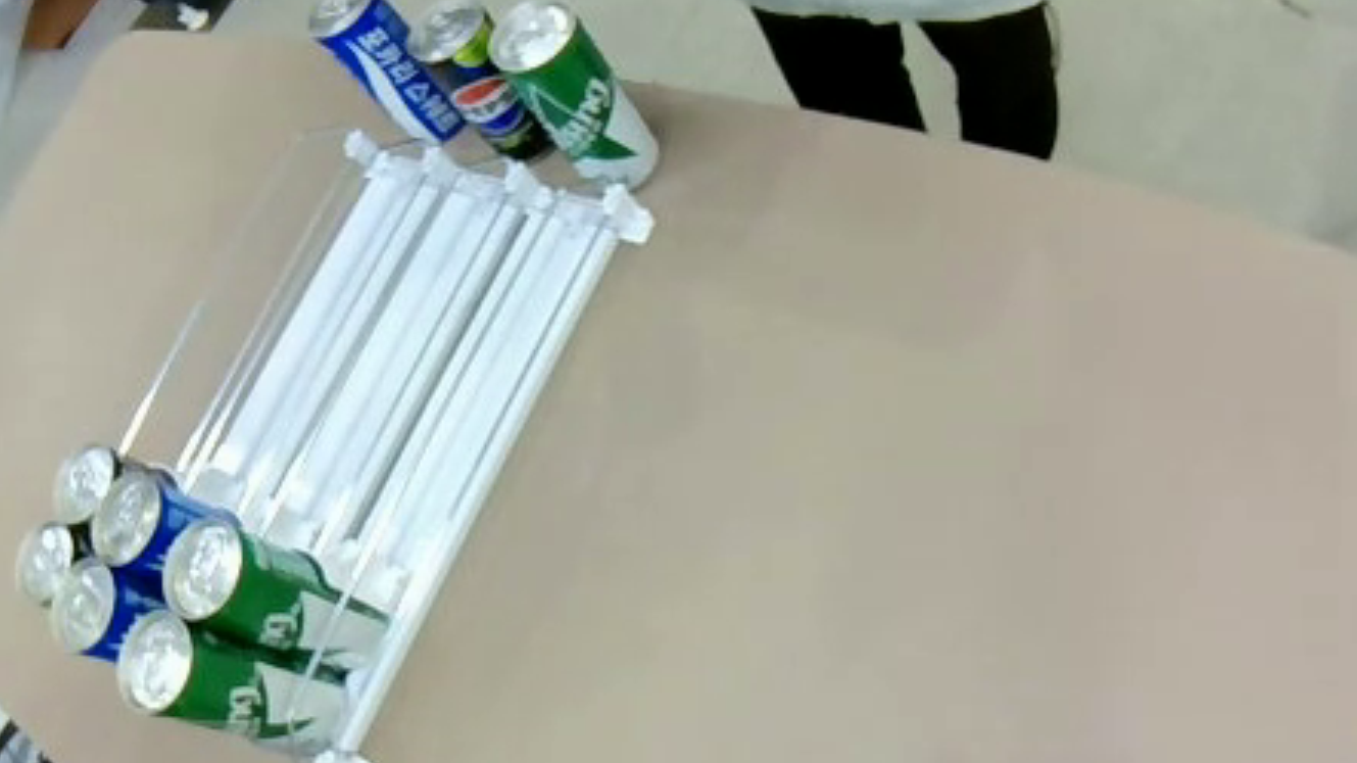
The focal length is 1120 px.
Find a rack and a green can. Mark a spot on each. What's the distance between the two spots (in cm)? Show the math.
Rack: pixel (353, 433), depth ≈ 69.8 cm
Green can: pixel (565, 81), depth ≈ 58.3 cm
Difference across the image ≈ 23.0 cm
Depth difference = 69.8 − 58.3 = 11.5 cm
Total distance = √(difference across the image² + depth difference²) = √(23.0² + 11.5²) = 25.7 cm
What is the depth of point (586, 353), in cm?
64.8
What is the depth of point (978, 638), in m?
0.50
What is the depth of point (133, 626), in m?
0.56
